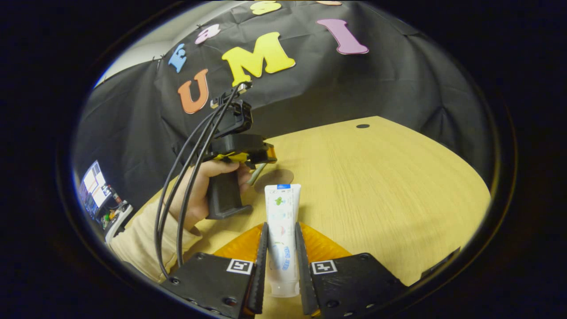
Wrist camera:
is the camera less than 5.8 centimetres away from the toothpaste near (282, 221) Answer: No.
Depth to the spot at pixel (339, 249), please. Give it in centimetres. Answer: Roughly 8.3 centimetres.
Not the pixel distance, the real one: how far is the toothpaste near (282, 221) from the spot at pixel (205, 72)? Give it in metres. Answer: Roughly 1.002 metres in a straight line.
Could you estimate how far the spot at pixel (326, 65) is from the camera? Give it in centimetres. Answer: Looks like 45.2 centimetres.
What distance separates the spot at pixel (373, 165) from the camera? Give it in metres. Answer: Close to 0.239 metres.
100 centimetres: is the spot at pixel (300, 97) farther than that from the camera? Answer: No.
